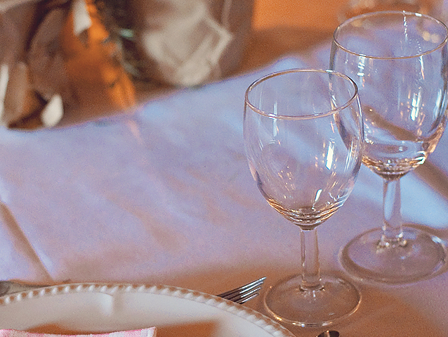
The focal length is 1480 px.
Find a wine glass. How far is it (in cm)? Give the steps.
Position in the image: (305, 178)
Edges: (300, 70), (313, 323)
Span in the image = √((313 - 300)² + (323 - 70)²) = 253 px
Physical span ≈ 14.1 cm
Distance from the camera = focal length × physical span / span in the image = 1480 × 14.1 / 253 = 82.5 cm
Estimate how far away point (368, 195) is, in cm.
97.3
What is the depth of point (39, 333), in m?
0.823
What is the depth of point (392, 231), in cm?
91.3
